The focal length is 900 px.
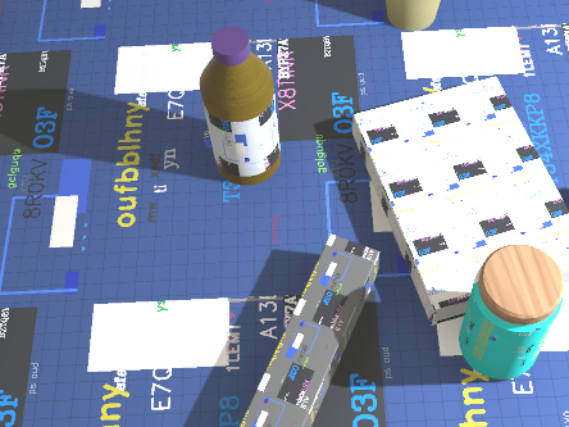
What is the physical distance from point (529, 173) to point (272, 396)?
0.983 feet

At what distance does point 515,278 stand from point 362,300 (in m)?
0.149

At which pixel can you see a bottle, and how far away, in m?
[240,109], 0.727 m

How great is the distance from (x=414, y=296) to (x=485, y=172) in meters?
0.127

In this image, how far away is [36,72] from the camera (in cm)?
90.8

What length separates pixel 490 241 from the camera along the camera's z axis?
2.448 ft

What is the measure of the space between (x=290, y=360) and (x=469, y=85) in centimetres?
31.9

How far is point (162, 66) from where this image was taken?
2.964 ft

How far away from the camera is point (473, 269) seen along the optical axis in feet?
2.407

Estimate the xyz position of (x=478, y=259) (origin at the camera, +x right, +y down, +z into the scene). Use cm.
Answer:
(16.1, 3.8, 73.8)

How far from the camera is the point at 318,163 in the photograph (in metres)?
0.833

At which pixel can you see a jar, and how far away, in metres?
(510, 310), 0.617 metres

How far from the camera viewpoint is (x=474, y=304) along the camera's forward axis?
648 millimetres

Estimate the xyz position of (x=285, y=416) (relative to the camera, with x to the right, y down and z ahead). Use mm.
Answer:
(1, 151, 671)

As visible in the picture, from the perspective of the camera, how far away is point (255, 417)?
0.672m

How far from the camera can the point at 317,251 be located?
785mm

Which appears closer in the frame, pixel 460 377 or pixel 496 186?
pixel 460 377
